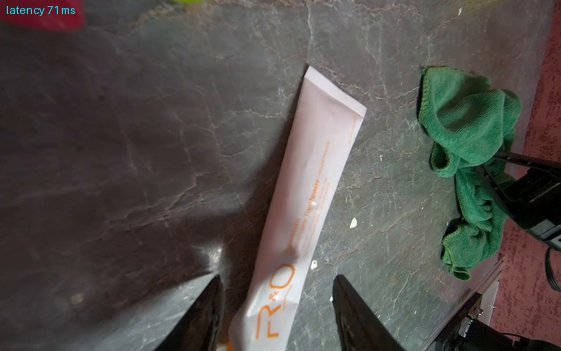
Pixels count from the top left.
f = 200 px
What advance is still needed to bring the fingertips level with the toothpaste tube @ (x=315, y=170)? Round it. Something like 4 centimeters.
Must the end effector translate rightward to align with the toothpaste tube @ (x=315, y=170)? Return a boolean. true
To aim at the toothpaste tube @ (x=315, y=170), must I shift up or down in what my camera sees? Go up.
